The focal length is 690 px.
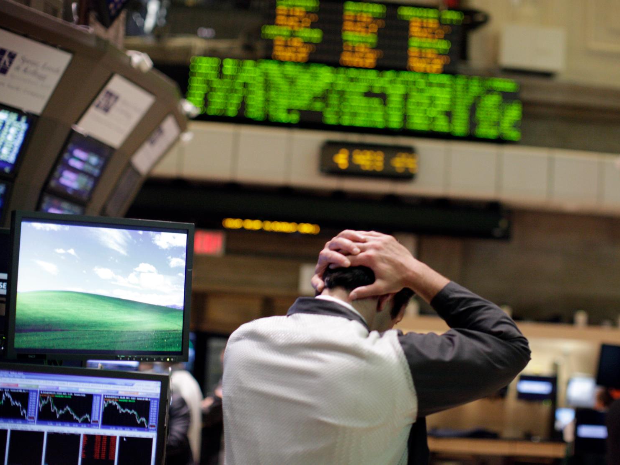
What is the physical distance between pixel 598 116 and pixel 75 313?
684 cm

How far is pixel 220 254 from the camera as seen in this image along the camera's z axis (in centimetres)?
695

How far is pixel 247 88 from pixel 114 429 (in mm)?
5065

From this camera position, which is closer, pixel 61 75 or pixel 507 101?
pixel 61 75

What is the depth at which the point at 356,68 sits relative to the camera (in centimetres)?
626

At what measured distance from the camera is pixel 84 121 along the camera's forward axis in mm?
3094

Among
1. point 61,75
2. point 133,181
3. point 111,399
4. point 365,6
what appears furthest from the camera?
point 365,6

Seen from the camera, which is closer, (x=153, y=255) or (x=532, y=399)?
(x=153, y=255)

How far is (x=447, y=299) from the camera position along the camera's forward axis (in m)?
1.47

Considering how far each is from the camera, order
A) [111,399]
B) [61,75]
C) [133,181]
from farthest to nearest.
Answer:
[133,181]
[61,75]
[111,399]

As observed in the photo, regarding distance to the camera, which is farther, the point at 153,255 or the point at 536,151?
the point at 536,151

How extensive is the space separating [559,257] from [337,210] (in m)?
2.52

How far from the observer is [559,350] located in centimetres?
709

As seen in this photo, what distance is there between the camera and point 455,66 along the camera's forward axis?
634cm

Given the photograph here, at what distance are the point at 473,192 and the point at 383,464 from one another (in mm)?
5400

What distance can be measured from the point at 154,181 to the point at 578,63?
458 centimetres

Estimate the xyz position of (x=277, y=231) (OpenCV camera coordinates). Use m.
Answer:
(-0.32, -0.01, 6.83)

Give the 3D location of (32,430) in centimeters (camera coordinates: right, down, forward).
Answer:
(-60, 43, 150)

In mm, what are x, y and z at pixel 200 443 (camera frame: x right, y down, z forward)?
(-924, 1785, 5864)

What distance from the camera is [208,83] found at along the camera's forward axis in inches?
246

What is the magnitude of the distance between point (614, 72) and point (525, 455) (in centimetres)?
410

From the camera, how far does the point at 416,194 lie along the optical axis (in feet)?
21.4

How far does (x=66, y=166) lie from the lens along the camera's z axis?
3237mm
